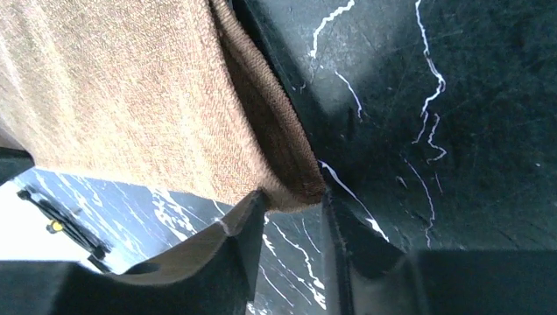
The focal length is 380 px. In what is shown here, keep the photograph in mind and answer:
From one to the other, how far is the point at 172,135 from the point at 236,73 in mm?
71

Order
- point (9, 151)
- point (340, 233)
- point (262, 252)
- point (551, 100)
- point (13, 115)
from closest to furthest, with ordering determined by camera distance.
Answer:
point (551, 100), point (340, 233), point (262, 252), point (13, 115), point (9, 151)

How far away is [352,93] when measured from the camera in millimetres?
107

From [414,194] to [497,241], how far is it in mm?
28

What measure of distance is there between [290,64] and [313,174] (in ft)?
0.142

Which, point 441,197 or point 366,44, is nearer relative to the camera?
point 366,44

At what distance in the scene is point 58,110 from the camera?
0.858ft

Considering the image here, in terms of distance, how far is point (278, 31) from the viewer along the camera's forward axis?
10.7 cm

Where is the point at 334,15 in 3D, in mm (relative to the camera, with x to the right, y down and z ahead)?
(14, -35, 93)

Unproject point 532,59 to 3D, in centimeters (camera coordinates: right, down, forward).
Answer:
(5.1, -2.0, 7.2)

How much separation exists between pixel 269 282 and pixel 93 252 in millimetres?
490

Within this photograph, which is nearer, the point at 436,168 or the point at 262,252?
the point at 436,168

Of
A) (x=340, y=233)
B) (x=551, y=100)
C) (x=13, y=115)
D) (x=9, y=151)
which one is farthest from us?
(x=9, y=151)

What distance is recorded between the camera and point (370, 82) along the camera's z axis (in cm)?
10.0

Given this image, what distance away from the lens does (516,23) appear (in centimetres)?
7.0

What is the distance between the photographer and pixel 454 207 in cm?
11.3

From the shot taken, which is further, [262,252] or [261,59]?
[262,252]

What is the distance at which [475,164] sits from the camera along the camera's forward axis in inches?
3.85

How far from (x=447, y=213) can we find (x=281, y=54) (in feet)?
0.235

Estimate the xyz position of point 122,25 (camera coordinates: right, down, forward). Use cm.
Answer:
(-5.9, -5.0, 14.8)

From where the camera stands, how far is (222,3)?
109 mm

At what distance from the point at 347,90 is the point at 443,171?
0.119ft

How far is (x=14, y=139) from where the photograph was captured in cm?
39.3
